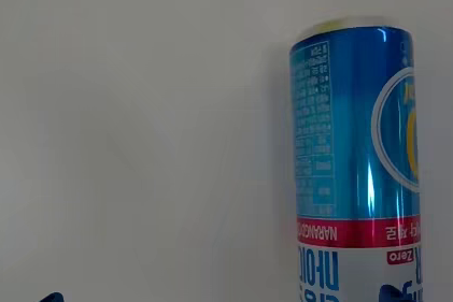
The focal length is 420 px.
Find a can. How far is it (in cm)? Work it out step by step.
Pixel: (356, 190)
Endpoints: (295, 190), (419, 185)
Span in pixels = sqrt((419 - 295)**2 + (190 - 185)**2) = 124 px
Actual span ~ 5.0 cm
Depth = focal length * actual span / span in pixels = 420 * 5.0 / 124 = 16.9 cm
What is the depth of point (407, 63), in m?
0.17
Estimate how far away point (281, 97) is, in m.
0.22
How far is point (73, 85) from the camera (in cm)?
22.8
